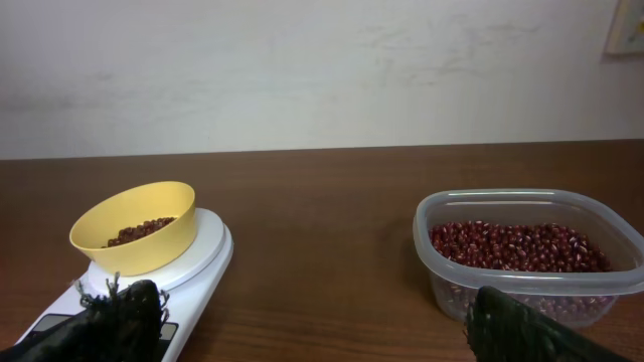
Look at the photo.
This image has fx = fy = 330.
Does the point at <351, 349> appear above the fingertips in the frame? No.
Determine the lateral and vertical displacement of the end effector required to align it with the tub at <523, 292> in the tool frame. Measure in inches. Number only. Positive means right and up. [5.4, -3.5]
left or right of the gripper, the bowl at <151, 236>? left
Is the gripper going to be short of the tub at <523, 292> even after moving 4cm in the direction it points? Yes.
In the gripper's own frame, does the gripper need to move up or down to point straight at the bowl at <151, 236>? down
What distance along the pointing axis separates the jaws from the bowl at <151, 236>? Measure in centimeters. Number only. 17.2
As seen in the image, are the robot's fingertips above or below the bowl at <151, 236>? Below.
